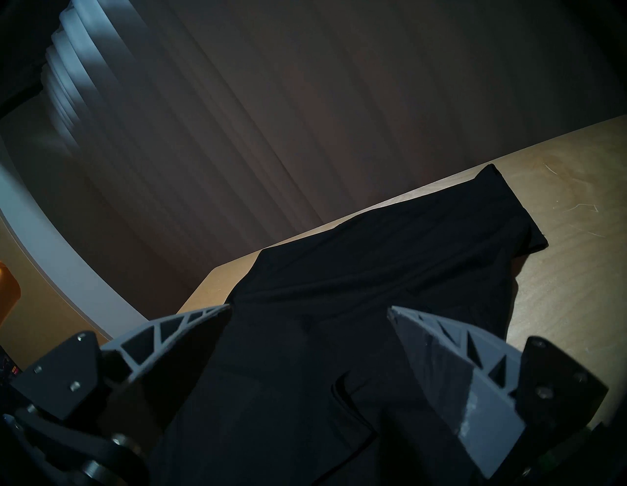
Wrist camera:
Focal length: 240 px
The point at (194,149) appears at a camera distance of 118 cm.
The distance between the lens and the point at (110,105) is 119 cm.
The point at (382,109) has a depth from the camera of 82 cm.
